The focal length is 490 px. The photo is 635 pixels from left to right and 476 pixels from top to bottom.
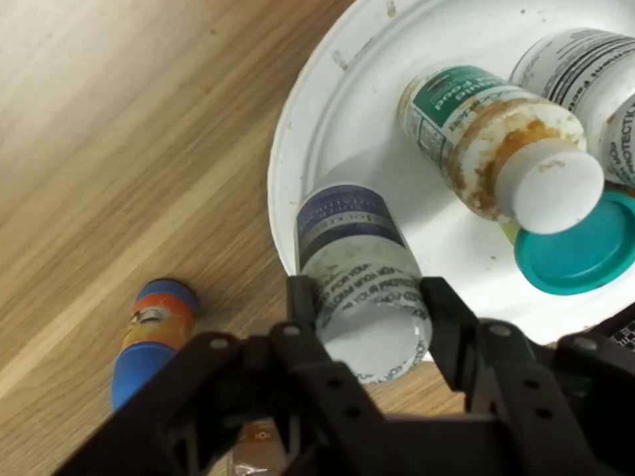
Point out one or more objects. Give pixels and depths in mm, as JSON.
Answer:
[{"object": "purple-banded bottle", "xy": [360, 285], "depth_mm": 154}, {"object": "teal-lidded tub", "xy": [581, 245], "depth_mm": 213}]

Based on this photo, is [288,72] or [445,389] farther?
[445,389]

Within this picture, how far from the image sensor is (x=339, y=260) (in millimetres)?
166

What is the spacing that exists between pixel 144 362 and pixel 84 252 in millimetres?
77

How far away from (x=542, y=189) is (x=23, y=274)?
0.246 m

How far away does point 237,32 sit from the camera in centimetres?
20.2

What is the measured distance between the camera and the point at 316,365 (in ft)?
0.337

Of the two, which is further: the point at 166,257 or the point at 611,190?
the point at 166,257

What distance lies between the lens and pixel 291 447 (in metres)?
0.108

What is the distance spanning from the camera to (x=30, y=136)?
212mm

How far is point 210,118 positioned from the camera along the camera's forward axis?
0.716ft

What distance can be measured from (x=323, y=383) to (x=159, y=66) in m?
0.165

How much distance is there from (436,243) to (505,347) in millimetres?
146

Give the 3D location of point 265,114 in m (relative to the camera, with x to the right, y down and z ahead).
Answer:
(-0.024, -0.056, 0.220)

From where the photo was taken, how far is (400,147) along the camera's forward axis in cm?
23.2

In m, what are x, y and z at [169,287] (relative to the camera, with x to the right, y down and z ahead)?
(-0.079, 0.026, 0.253)

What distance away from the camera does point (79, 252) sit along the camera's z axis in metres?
0.245

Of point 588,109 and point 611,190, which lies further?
point 611,190
